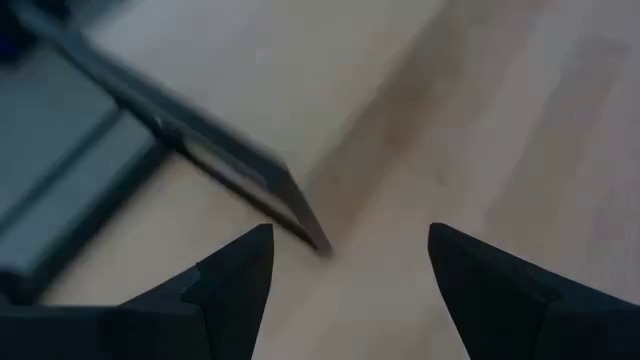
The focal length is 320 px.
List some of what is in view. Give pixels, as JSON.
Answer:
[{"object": "black shelf leg", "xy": [204, 150]}]

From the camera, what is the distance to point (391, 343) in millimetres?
249

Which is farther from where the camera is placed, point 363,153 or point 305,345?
point 363,153

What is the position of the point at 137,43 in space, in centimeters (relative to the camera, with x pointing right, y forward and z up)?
(-12.0, 20.9, 9.1)

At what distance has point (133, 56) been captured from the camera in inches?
8.01

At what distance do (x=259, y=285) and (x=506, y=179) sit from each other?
0.914 ft

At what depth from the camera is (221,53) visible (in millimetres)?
196

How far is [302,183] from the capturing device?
0.505 feet

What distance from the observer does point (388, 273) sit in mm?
271

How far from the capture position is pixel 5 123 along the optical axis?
4.985 feet

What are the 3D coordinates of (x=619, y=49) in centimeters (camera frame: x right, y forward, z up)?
(31.6, 34.2, 14.2)

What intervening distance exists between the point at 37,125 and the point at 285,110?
1.878 meters

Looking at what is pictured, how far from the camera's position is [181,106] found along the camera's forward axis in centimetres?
14.6

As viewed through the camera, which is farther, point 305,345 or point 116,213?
point 116,213

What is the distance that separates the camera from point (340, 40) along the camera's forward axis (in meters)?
0.190

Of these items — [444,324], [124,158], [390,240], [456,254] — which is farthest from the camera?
[124,158]

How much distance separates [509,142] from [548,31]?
0.162 metres

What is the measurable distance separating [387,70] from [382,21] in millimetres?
39
